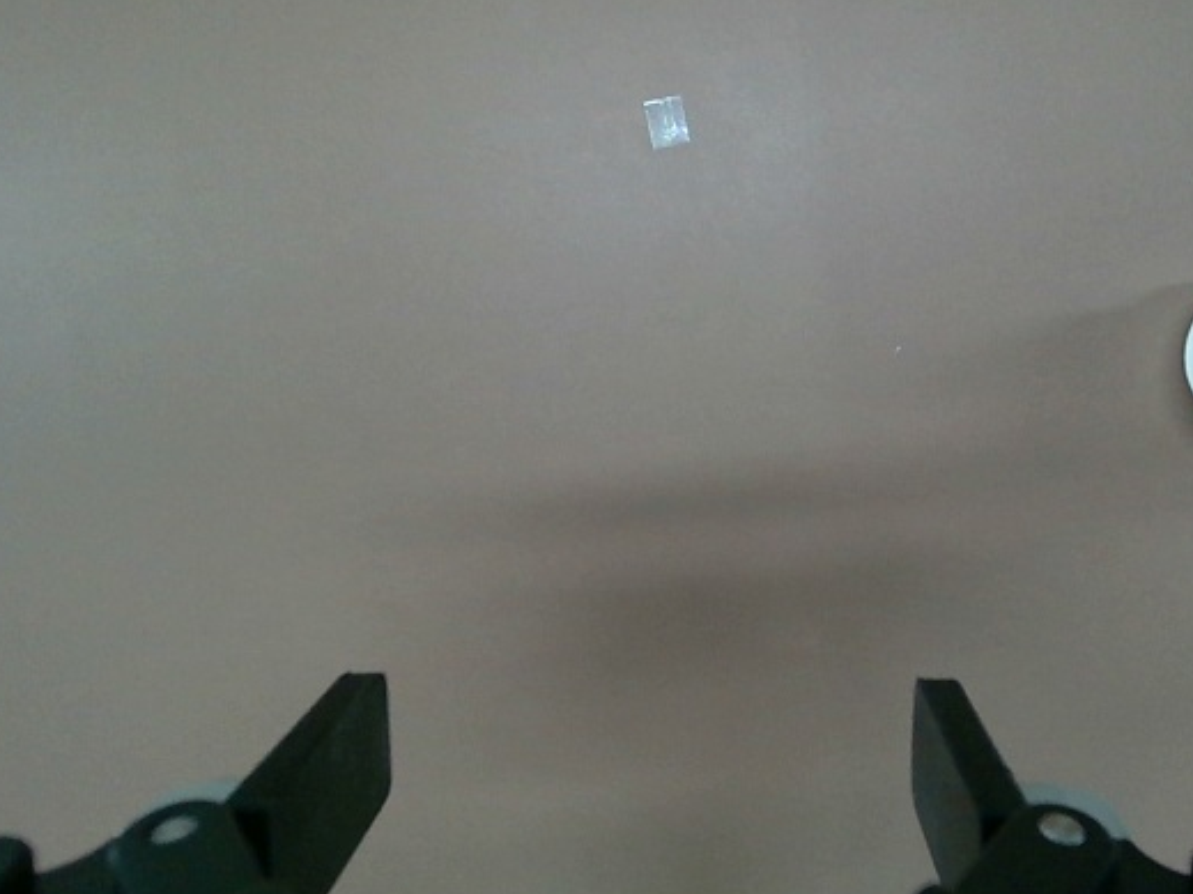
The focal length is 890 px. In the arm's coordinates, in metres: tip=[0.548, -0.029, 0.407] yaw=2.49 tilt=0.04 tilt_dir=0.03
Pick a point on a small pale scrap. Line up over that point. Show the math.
Small pale scrap: at (665, 113)
Going straight down, the gripper lands at: (716, 384)
Gap right in the image ≈ -0.028 m
Gap up in the image ≈ 0.167 m
Image right, in the arm's axes = (cos(yaw), sin(yaw)) = (cos(2.49), sin(2.49)) = (-0.795, 0.606)
Image up, in the arm's axes = (-sin(yaw), cos(yaw)) = (-0.606, -0.795)
Move = gap right × image right + gap up × image up = -0.028 × (-0.795, 0.606) + 0.167 × (-0.606, -0.795) = (-0.079, -0.150) m
New position = tip + move = (0.548, -0.029) + (-0.079, -0.150) = (0.469, -0.179) m
Distance to move = √((-0.079)² + (-0.150)²) = 0.170 m
Lined up before moving (within 0.02 m)? 0.170 ≥ 0.02, so no
